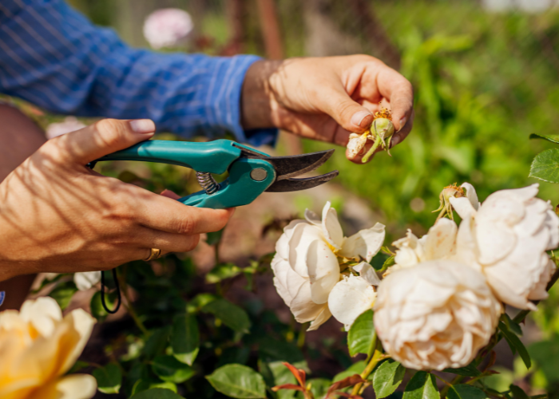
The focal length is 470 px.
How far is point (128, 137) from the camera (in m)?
0.306
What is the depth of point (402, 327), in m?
0.206
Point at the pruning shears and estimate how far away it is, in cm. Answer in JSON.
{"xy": [237, 166], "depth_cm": 32.7}
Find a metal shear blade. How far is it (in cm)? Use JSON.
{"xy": [295, 170], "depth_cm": 33.7}
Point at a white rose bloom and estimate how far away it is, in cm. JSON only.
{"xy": [318, 261], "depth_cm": 26.2}
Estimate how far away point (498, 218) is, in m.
0.216
